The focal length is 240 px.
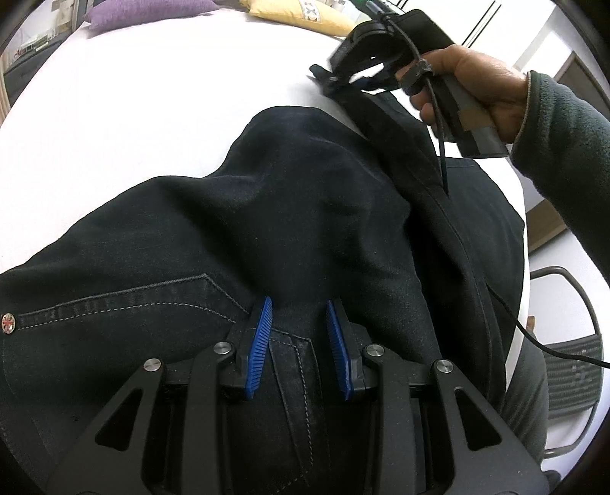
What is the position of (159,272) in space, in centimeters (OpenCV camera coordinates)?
(-7.0, 0.9, 10.3)

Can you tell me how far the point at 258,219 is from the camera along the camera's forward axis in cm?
12.4

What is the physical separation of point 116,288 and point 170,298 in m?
0.031

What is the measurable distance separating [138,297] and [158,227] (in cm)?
4.2

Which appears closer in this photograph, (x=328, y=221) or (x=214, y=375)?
(x=214, y=375)

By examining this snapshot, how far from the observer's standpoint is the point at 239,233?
119 mm

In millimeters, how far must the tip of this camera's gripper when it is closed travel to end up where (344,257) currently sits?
41

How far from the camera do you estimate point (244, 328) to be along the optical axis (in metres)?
0.090

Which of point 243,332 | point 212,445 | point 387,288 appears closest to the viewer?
point 212,445

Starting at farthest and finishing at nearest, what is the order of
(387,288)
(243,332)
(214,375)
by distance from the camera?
1. (387,288)
2. (243,332)
3. (214,375)

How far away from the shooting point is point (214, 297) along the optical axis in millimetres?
110

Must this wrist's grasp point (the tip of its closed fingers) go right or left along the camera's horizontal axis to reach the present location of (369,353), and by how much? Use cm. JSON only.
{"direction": "right", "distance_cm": 2.4}

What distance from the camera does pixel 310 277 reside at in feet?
0.425

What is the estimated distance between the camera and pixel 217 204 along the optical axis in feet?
0.389

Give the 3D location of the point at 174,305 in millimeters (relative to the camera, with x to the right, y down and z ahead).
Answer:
(-60, 24, 100)

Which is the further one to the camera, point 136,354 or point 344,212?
point 344,212

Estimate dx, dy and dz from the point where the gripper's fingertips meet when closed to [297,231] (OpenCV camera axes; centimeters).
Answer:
(-0.1, -4.7, 0.2)

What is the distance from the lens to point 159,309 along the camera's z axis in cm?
9.6

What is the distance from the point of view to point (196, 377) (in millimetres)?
60

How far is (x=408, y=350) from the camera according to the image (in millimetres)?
107

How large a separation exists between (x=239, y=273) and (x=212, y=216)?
0.112ft

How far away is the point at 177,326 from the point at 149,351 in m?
0.019

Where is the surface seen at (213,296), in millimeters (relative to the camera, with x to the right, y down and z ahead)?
(-43, 21, 110)

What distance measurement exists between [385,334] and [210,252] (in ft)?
0.336

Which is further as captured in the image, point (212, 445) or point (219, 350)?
point (219, 350)
